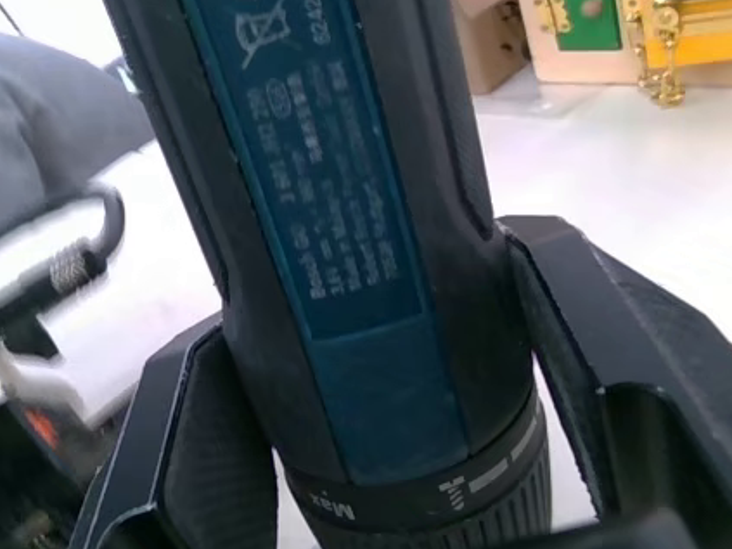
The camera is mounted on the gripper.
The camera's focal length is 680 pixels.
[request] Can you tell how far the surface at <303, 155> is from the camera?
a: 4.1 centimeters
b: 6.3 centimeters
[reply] b
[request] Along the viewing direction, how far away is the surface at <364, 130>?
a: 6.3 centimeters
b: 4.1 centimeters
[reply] a
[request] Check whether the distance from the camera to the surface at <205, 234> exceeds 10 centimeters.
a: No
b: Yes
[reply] a
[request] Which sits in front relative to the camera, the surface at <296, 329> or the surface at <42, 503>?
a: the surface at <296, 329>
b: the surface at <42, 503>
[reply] a
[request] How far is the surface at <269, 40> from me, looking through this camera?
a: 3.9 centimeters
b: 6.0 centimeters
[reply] b
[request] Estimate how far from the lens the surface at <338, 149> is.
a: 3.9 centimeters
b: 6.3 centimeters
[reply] b
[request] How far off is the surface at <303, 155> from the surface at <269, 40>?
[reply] 1.1 centimeters
